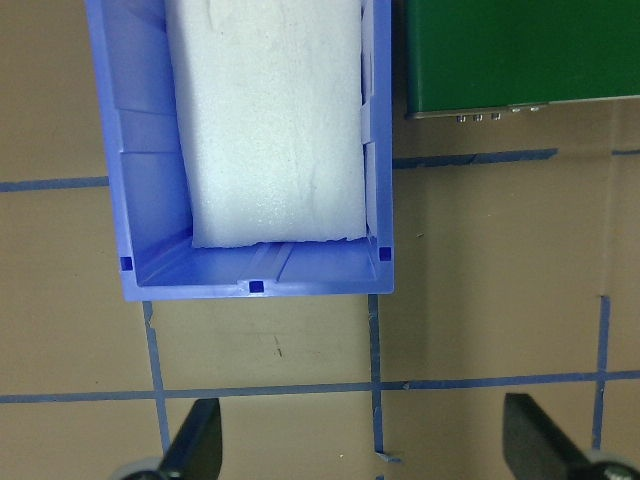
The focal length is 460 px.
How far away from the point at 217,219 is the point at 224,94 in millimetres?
112

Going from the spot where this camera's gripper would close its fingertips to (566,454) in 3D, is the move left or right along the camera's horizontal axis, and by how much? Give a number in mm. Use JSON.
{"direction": "right", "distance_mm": 46}

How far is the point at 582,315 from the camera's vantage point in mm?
478

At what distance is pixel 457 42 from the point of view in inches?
14.11

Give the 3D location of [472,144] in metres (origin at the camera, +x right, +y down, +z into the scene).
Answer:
(0.144, -0.093, 0.445)

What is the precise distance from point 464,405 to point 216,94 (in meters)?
0.405

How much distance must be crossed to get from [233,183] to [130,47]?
13.6 cm

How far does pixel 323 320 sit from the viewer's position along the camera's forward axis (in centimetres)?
48.6

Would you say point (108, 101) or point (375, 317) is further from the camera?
point (375, 317)

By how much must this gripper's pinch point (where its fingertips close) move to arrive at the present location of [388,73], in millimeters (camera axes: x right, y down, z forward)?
(30, -167, 142)

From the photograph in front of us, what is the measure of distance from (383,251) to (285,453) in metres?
0.310

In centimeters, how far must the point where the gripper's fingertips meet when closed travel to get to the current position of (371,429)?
38.4

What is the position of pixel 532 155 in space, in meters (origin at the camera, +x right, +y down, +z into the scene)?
(0.202, -0.083, 0.446)

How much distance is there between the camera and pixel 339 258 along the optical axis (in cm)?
39.3

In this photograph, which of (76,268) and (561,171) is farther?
(76,268)

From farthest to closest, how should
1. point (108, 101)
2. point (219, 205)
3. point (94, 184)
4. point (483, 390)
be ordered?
point (483, 390) → point (94, 184) → point (219, 205) → point (108, 101)

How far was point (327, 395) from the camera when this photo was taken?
1.655ft

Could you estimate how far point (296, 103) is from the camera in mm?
407

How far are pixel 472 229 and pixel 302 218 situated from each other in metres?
0.171

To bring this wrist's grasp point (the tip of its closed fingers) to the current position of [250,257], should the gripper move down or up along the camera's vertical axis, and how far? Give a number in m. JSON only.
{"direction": "up", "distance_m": 0.044}

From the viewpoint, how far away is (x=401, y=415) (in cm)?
50.7

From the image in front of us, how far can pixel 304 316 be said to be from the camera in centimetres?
48.6

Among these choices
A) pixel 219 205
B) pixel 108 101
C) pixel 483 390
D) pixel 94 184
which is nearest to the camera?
pixel 108 101

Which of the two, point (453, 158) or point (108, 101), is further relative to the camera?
point (453, 158)

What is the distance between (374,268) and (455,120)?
0.184 m

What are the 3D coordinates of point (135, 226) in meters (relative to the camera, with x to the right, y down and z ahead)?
(-0.138, -0.011, 0.343)

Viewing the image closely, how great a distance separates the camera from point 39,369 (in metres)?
0.508
